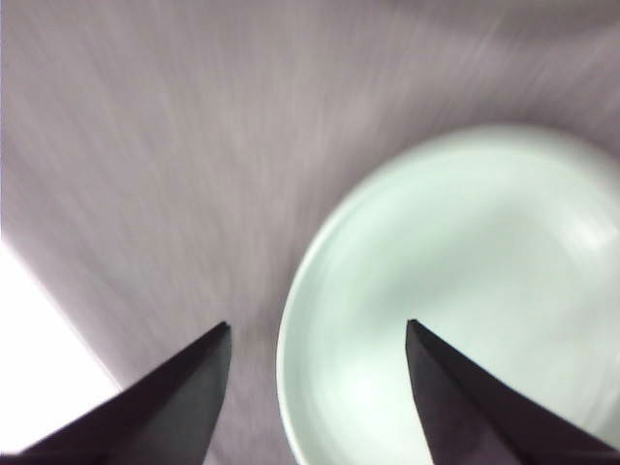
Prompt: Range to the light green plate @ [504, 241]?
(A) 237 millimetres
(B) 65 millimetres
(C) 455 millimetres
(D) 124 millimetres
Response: (A)

